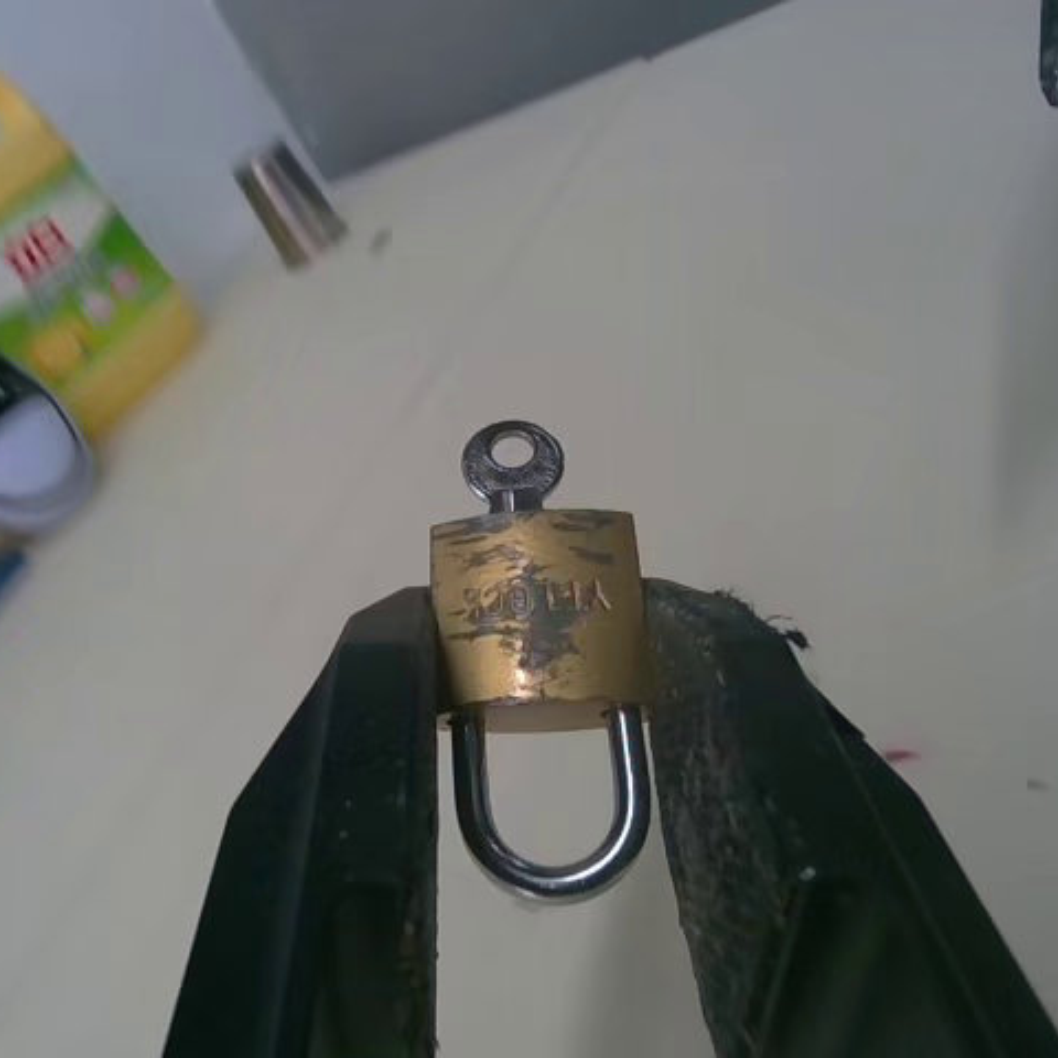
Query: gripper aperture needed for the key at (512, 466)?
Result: Roughly 1.2 centimetres
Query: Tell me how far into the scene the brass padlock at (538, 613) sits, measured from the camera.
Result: Roughly 8.8 centimetres
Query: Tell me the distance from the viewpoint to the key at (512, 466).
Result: Roughly 10.2 centimetres
